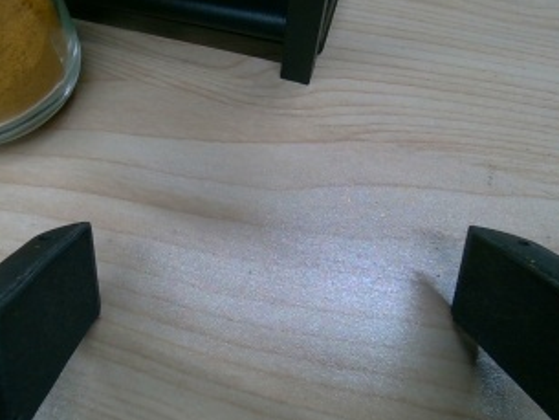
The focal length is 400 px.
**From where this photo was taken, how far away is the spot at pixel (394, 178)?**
About 9.7 centimeters from the camera.

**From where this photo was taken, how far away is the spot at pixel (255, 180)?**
About 9.3 centimeters from the camera.

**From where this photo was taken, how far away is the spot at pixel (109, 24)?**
About 11.6 centimeters from the camera.

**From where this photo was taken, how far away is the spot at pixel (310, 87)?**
About 10.8 centimeters from the camera.

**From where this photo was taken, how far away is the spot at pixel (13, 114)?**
About 8.3 centimeters from the camera.

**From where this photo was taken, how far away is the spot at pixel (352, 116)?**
About 10.5 centimeters from the camera.

